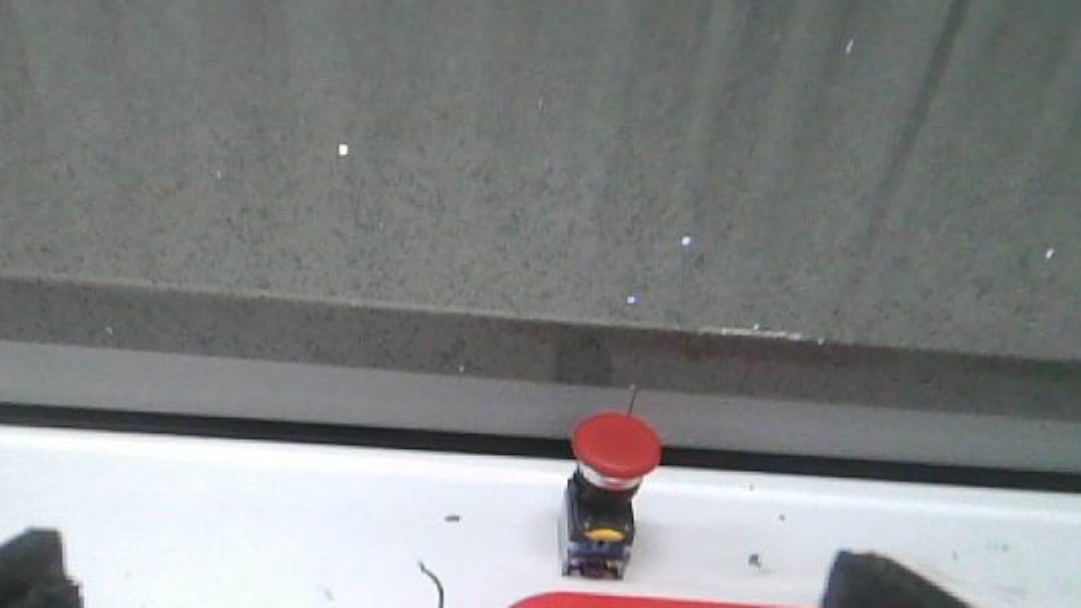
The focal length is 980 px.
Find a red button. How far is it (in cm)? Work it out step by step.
Pixel: (614, 442)
Edges: (572, 445), (658, 445)
Apparent span = 658 − 572 = 86 px
Actual span ≈ 3.8 cm
Distance = focal length × actual span / apparent span = 980 × 3.8 / 86 = 43.3 cm
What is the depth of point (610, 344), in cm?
47.1
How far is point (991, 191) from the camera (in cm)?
60.5
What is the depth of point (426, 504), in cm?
49.5
